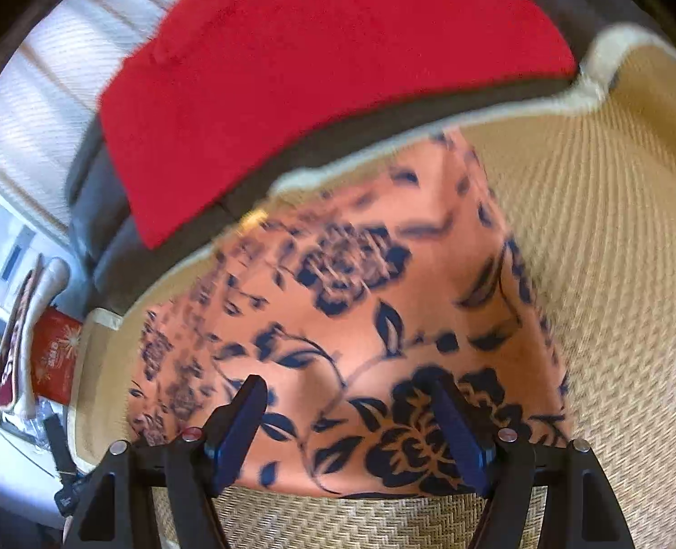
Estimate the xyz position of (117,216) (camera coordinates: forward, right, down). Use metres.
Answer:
(0.484, -0.506, -0.149)

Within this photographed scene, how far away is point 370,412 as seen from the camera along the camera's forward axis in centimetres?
14.4

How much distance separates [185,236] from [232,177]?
16.1 cm

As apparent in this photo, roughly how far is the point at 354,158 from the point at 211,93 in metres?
0.255

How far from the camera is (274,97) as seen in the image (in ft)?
1.052

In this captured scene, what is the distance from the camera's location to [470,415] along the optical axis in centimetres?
8.0

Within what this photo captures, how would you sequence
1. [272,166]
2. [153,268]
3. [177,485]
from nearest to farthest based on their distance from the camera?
[177,485], [272,166], [153,268]

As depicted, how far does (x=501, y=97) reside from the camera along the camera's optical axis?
0.847 ft

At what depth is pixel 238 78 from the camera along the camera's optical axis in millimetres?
317

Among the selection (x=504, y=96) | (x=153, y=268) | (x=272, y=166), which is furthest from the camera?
(x=153, y=268)

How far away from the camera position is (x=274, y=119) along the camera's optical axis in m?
0.334

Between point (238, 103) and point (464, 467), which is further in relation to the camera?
point (238, 103)

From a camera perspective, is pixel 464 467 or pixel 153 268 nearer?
pixel 464 467

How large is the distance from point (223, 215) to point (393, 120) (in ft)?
0.971

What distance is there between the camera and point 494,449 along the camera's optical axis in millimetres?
60

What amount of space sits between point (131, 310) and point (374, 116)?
0.732 meters

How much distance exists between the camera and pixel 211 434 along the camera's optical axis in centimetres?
7.3

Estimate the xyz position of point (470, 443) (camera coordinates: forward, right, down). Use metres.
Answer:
(0.068, 0.041, 0.052)

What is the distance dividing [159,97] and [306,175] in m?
0.335

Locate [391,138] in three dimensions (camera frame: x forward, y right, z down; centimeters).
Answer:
(32.1, 6.7, -17.5)

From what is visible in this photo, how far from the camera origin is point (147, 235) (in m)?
0.473

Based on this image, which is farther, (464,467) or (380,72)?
(380,72)

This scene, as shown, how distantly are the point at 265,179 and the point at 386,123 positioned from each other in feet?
0.610
